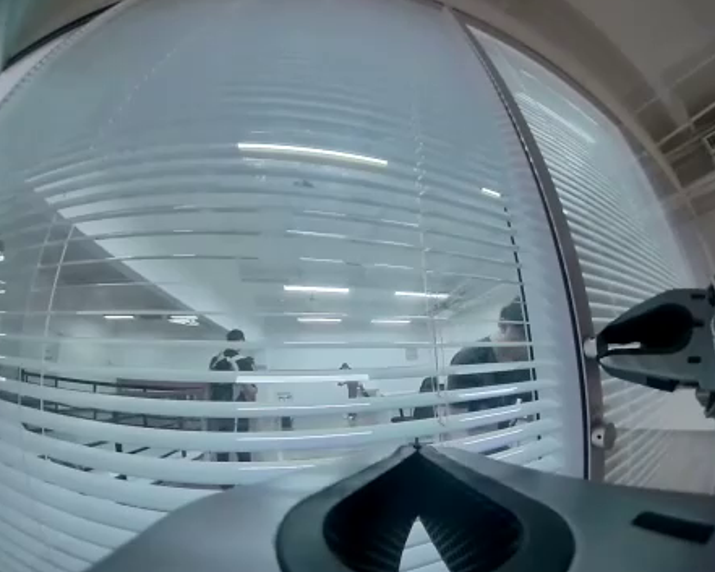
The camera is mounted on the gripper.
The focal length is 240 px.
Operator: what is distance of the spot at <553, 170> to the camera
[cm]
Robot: 30.1cm
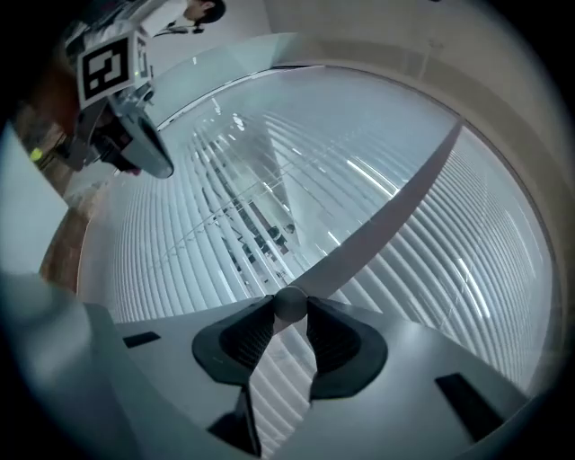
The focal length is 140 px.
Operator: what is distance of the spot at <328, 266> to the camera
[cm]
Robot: 13.5cm
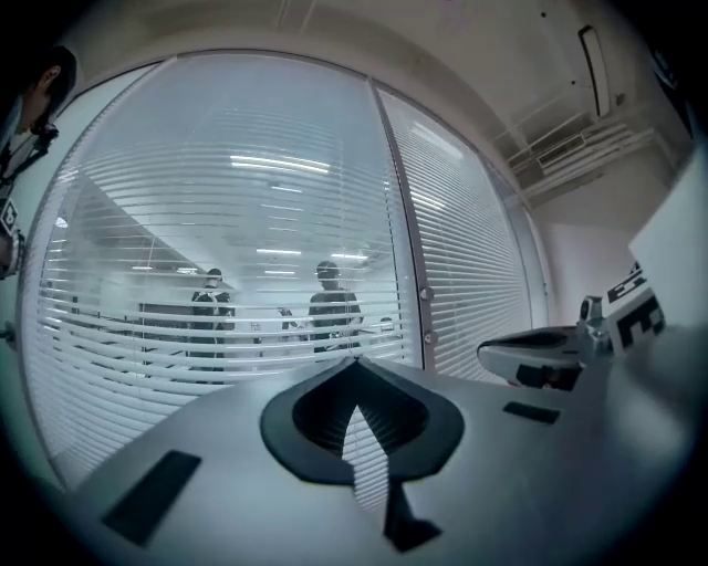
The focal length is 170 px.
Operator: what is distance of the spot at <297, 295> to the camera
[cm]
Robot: 22.4cm
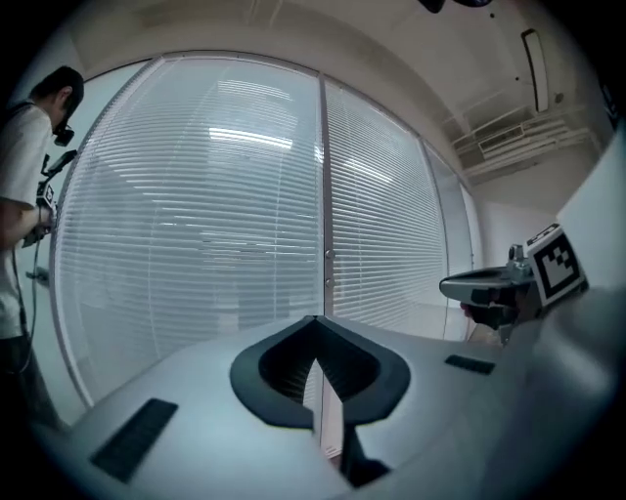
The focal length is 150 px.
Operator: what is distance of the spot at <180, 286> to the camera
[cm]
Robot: 30.7cm
